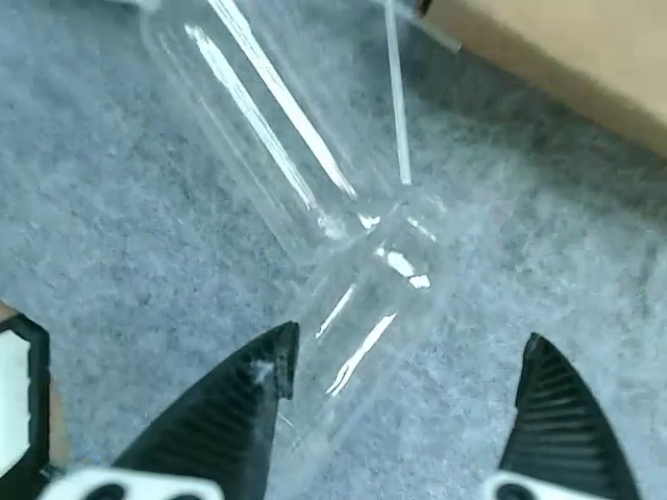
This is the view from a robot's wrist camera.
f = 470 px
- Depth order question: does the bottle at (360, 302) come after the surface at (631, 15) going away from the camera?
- Yes
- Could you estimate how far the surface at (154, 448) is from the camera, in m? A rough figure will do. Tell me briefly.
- The estimated depth of the surface at (154, 448) from the camera is 0.08 metres.
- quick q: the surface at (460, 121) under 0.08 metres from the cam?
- No
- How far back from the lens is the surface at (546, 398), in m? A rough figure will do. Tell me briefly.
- The range from the camera to the surface at (546, 398) is 0.09 metres.
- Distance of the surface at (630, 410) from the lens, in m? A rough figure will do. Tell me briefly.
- The camera sees the surface at (630, 410) at a depth of 0.18 metres.
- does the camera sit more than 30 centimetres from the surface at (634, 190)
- No
